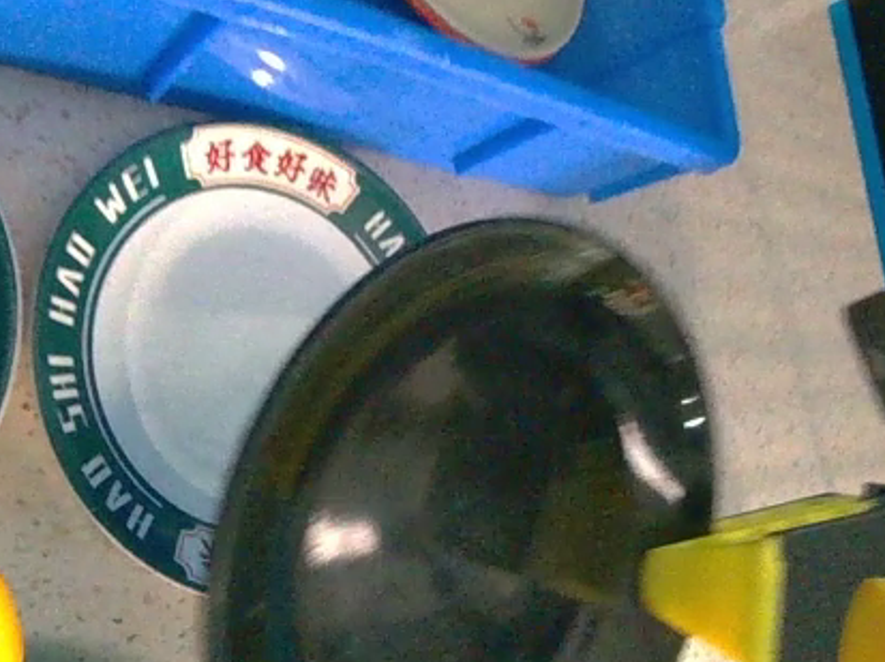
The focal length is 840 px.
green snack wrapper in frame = 0
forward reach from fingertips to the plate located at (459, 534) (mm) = 92
